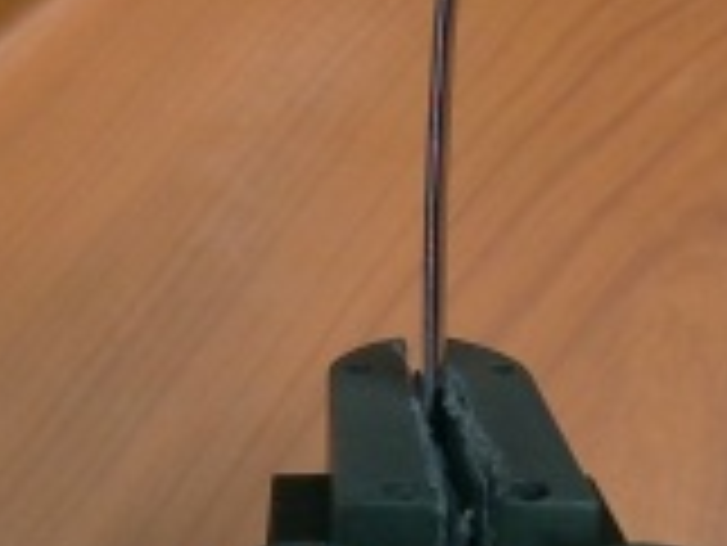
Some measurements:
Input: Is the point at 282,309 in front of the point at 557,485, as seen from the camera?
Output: No.
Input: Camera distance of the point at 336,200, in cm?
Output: 17.7 cm.
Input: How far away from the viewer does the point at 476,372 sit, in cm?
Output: 10.1 cm.
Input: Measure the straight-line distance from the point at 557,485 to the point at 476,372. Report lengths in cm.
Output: 2.4 cm.
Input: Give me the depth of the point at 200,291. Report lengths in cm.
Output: 16.2 cm.
